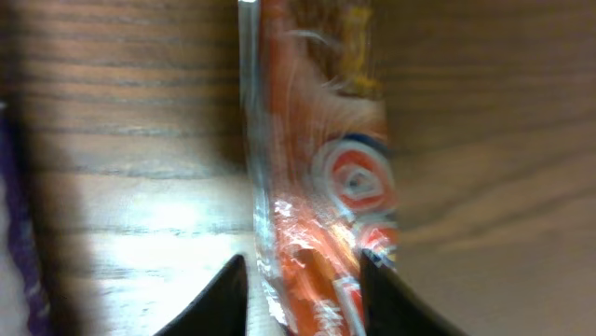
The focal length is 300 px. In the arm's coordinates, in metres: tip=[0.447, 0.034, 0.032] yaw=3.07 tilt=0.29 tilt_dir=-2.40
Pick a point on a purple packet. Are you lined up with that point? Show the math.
Purple packet: pixel (23, 300)
Spot straight below the gripper: (282, 241)
Offset right in the picture ≈ -0.090 m
Offset up in the picture ≈ -0.012 m
Picture right, in the arm's axes = (cos(yaw), sin(yaw)) = (cos(3.07), sin(3.07)) = (-0.997, 0.072)
Picture up, in the arm's axes = (-sin(yaw), cos(yaw)) = (-0.072, -0.997)
Move = offset right × picture right + offset up × picture up = -0.090 × (-0.997, 0.072) + (-0.012) × (-0.072, -0.997) = (0.091, 0.005) m
New position = tip + move = (0.447, 0.034) + (0.091, 0.005) = (0.538, 0.039) m
Length of the move = √(0.091² + 0.005²) = 0.091 m
Lined up (within 0.02 m)? 0.091 ≥ 0.02, so no
